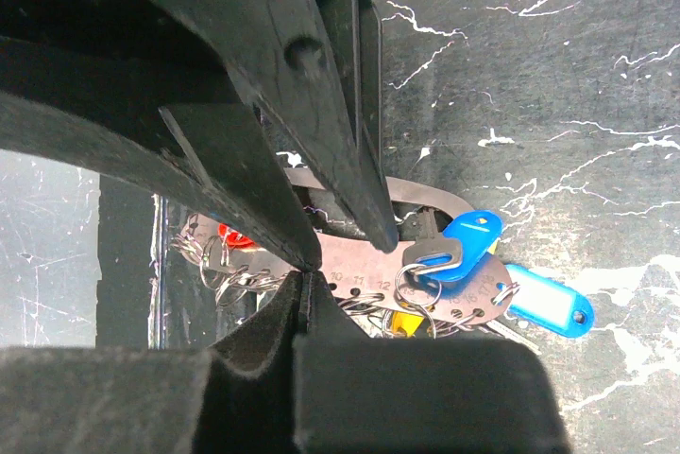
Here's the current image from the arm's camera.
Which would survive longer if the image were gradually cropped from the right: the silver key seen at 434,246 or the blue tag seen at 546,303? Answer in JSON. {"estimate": "the silver key"}
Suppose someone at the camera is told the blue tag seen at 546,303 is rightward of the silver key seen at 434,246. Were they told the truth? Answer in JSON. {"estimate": "yes"}
